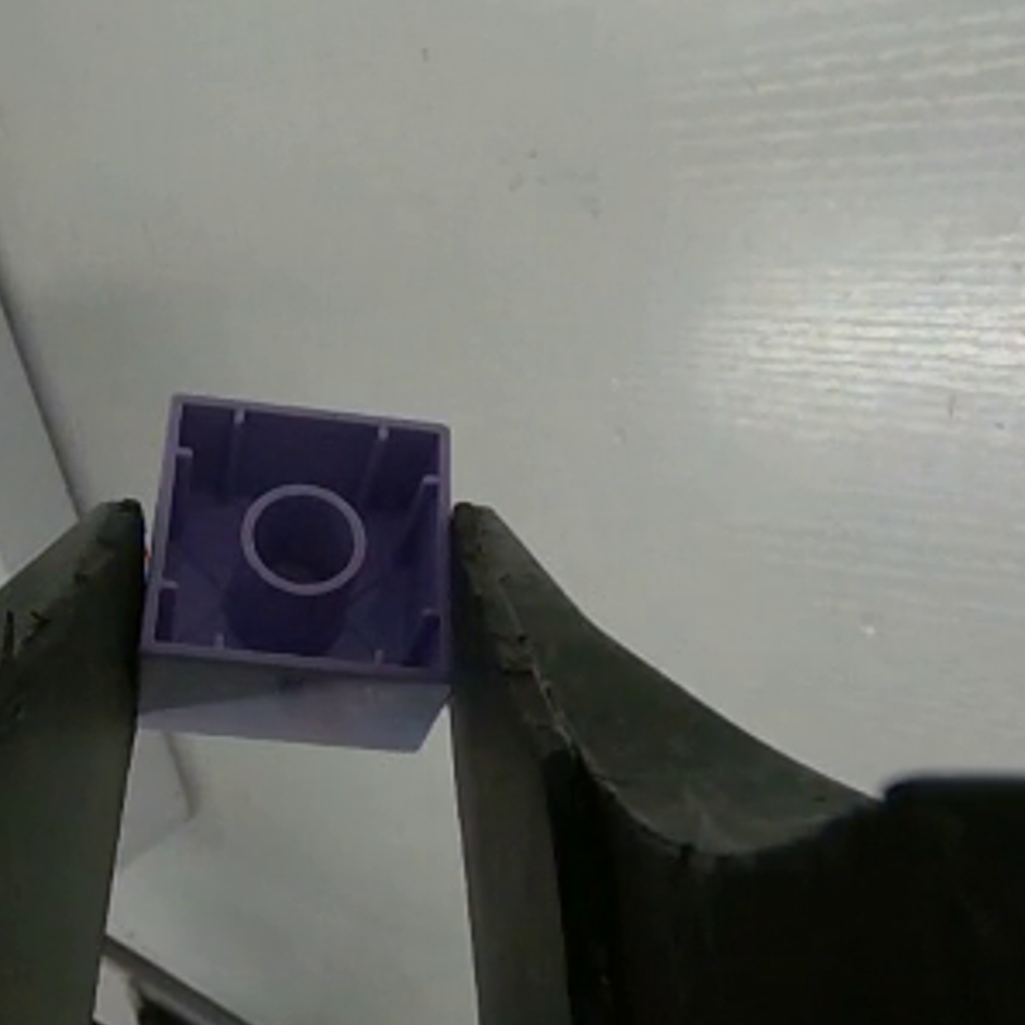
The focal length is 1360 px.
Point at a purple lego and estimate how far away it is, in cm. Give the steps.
Location: (297, 569)
Edges: (288, 737), (317, 415)
Size in the image = √((317 - 288)² + (737 - 415)²) = 323 px
Actual size ≈ 3.5 cm
Depth = focal length × actual size / size in the image = 1360 × 3.5 / 323 = 14.7 cm
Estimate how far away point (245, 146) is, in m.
0.394
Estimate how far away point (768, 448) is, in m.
0.300
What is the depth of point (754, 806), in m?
0.071
